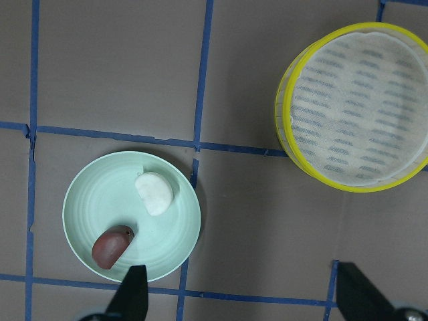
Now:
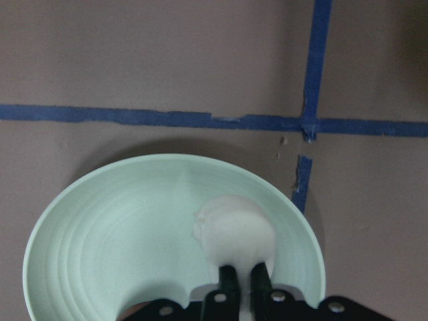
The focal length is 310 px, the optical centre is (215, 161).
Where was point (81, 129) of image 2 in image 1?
[97, 141]
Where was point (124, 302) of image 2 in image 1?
[108, 227]
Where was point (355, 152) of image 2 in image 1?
[216, 157]
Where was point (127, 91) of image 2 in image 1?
[118, 126]
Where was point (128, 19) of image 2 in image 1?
[121, 98]
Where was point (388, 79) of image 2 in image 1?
[227, 126]
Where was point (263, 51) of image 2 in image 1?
[175, 113]
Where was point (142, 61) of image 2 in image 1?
[125, 114]
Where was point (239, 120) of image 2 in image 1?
[165, 140]
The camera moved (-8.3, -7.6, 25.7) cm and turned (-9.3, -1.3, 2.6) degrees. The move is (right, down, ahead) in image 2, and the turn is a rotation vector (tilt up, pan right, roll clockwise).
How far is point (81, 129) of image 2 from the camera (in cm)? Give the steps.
Same point in image 1: (97, 141)
Lens distortion: small
Without the rotation = (97, 141) rotated by (9.3, 1.3, -2.6) degrees = (100, 95)
Shift in y = 95 - 129 = -34 px
Pixels from centre = 95 - 161 = -66 px
Depth = (focal length * move down - pixels from centre * move ahead) / shift = (310 * (-7.6) - (-66) * 25.7) / (-34) = (-2356 - (-1696.2)) / (-34) = -659.8 / (-34) = 19.4 cm
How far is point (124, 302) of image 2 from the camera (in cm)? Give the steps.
Same point in image 1: (108, 227)
Lens distortion: small
Without the rotation = (108, 227) rotated by (9.3, 1.3, -2.6) degrees = (120, 180)
Shift in y = 180 - 302 = -122 px
Pixels from centre = 180 - 161 = 19 px
Depth = (focal length * move down - pixels from centre * move ahead) / shift = (310 * (-7.6) - 19 * 25.7) / (-122) = (-2356 - 488.3) / (-122) = -2844.3 / (-122) = 23.3 cm
